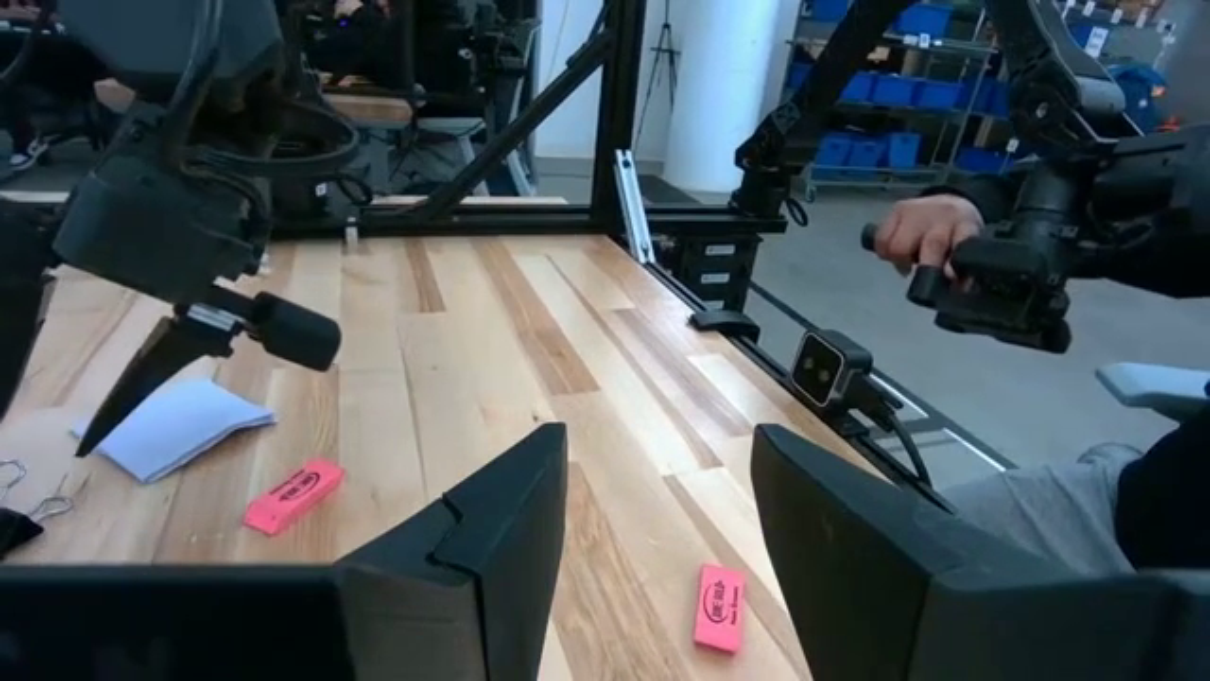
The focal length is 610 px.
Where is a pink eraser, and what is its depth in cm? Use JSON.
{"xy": [295, 494], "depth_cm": 30.7}
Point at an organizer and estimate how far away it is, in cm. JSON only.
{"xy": [904, 140], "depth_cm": 428.2}
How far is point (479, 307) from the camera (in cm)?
55.3
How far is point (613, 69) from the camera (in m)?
0.717
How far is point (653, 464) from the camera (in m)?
0.371
